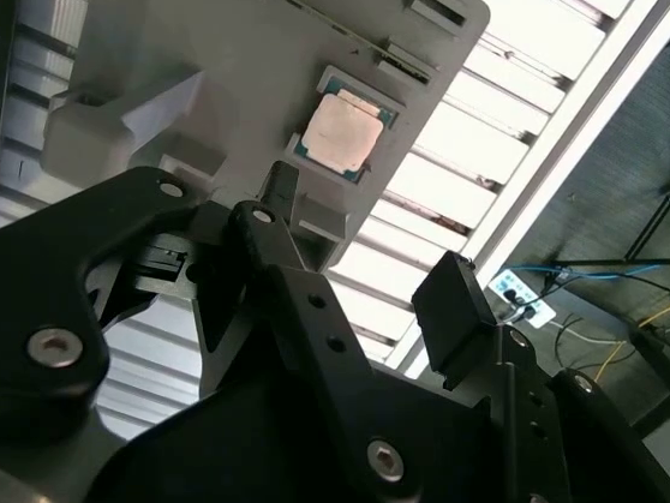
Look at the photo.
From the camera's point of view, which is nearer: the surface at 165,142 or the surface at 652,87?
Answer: The surface at 165,142
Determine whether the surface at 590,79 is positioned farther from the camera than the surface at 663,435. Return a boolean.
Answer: False
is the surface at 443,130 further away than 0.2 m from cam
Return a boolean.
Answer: True
